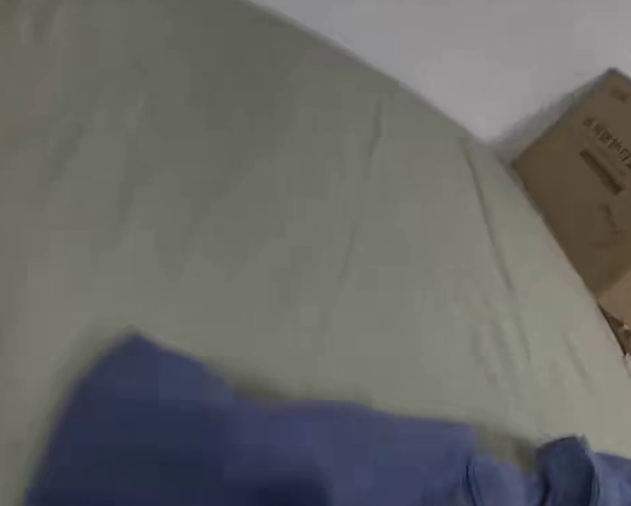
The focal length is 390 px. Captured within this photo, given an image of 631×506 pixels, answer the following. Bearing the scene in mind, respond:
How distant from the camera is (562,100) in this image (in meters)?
1.019

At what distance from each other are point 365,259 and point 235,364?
0.495 feet

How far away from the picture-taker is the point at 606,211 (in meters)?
0.775

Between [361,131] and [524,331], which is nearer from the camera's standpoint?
[524,331]

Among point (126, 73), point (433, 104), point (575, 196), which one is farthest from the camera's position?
point (433, 104)

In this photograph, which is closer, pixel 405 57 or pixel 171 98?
pixel 171 98

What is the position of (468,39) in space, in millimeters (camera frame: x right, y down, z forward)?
(372, -611, 936)

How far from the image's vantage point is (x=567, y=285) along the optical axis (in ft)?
2.056

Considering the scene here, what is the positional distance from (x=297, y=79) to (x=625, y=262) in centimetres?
75.8

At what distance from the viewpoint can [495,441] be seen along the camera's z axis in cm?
22.9

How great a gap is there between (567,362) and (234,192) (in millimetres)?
419

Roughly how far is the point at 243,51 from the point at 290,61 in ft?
0.306

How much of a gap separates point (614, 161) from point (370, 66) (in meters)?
0.672

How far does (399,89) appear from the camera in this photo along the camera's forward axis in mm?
913

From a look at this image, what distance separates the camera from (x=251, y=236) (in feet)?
0.837

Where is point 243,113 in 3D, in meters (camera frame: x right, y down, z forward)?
(-0.075, -0.140, 0.379)

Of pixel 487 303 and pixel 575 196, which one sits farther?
pixel 575 196

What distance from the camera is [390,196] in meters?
0.411

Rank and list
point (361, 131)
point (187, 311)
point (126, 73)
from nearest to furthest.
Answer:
point (187, 311) → point (126, 73) → point (361, 131)

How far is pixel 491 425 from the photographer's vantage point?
23.9cm

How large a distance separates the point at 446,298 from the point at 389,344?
107mm

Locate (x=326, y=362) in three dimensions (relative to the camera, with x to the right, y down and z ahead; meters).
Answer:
(0.005, 0.060, 0.210)

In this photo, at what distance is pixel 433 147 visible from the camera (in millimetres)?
683
